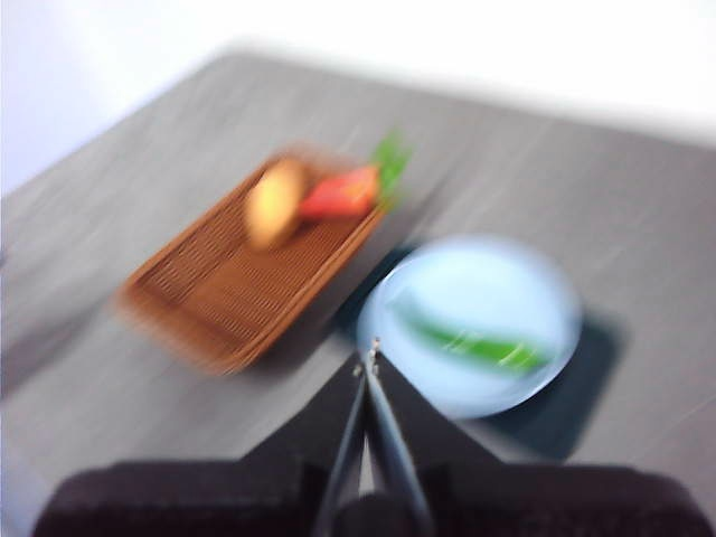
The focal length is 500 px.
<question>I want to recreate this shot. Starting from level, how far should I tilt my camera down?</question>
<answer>48 degrees</answer>
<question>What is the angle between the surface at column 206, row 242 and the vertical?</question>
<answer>16 degrees</answer>
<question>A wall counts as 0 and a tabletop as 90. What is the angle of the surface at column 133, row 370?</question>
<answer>90 degrees</answer>
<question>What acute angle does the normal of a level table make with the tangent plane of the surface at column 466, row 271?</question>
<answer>62 degrees</answer>
